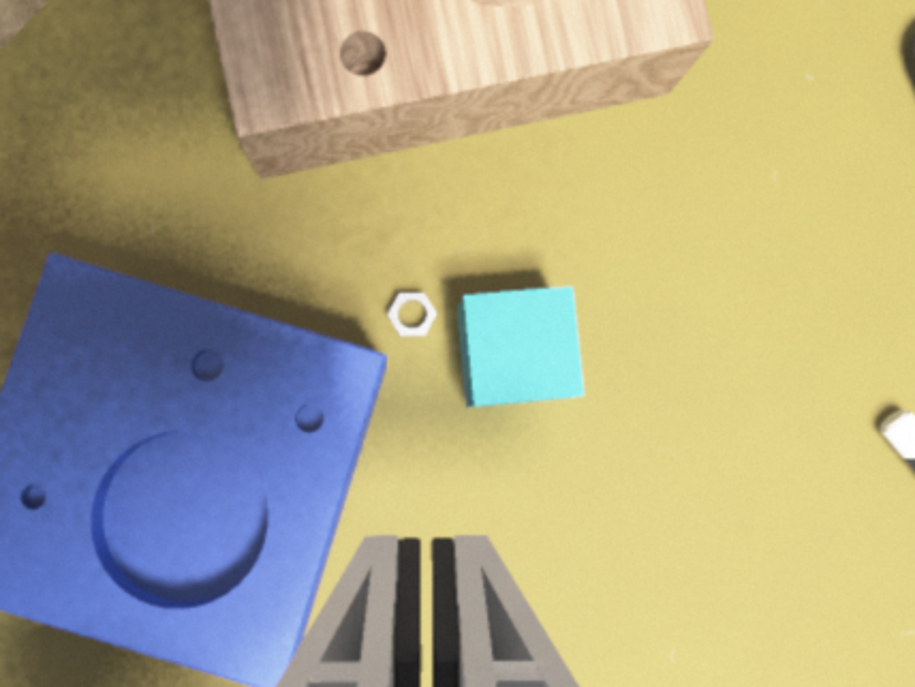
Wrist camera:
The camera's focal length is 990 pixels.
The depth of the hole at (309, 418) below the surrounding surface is 0.004 m.
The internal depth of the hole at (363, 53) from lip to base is 0.019 m.
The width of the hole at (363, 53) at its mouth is 0.009 m.
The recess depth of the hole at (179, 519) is 0.008 m.
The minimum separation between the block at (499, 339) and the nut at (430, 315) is 0.005 m.
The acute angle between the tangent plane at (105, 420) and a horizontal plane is 0°.
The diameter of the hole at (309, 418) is 0.006 m.
